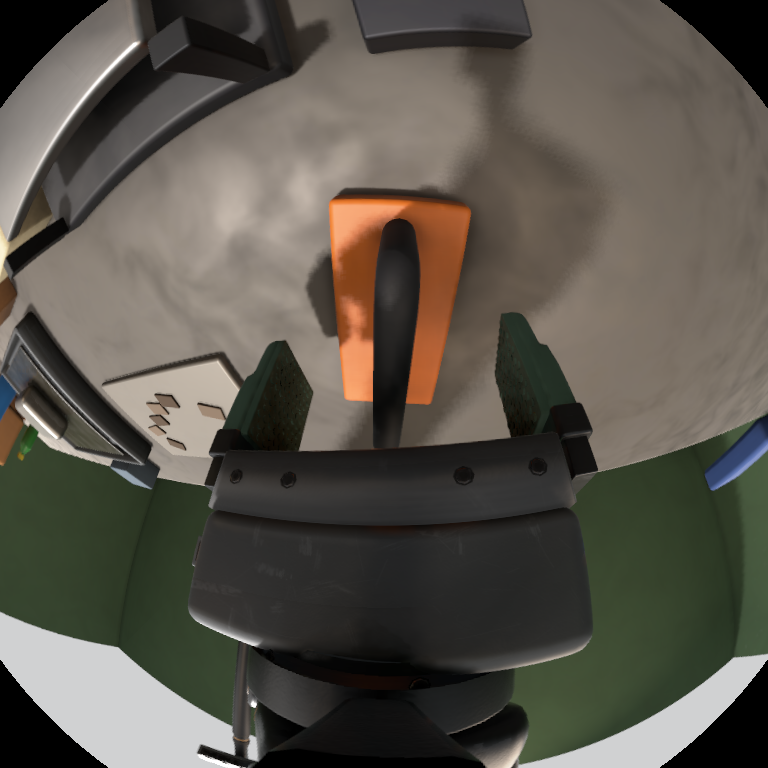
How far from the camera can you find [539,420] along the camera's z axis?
0.251ft

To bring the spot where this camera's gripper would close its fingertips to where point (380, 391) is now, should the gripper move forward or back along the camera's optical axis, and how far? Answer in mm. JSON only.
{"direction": "back", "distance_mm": 24}

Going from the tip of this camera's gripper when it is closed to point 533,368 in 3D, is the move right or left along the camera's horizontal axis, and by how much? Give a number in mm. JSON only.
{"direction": "right", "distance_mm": 45}

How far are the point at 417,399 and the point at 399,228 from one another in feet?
0.387

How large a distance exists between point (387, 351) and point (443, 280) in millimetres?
57

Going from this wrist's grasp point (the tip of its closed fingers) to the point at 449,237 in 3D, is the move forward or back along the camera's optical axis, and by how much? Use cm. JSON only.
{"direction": "back", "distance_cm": 2.2}

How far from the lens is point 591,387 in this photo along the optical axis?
0.191 metres

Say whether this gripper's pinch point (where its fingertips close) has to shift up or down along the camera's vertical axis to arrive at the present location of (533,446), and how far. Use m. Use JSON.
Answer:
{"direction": "down", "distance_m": 0.028}

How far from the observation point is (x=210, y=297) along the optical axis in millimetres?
149

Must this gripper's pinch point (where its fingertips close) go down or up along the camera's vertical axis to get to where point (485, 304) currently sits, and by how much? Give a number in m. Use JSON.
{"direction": "up", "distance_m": 0.031}

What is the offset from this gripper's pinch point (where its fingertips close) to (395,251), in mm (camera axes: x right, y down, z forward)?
(-2, -27, -52)

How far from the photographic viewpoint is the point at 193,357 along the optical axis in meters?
0.188

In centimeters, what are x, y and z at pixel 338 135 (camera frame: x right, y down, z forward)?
(-1.9, -10.4, 8.6)

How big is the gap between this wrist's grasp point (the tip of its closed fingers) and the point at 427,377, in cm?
4.8

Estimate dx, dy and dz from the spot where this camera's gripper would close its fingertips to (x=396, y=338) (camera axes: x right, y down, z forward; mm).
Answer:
(-1, -1, -44)

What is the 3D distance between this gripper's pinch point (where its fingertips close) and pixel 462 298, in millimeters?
53

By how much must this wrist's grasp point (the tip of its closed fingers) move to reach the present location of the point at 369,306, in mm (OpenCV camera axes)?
(-12, -26, 7)

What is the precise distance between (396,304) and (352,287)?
59 millimetres

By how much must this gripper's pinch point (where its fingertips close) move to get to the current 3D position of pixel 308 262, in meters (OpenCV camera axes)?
(-0.044, -0.050, 0.003)

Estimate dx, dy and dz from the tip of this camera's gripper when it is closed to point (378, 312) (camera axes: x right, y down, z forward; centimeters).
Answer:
(-0.7, -0.9, -4.8)
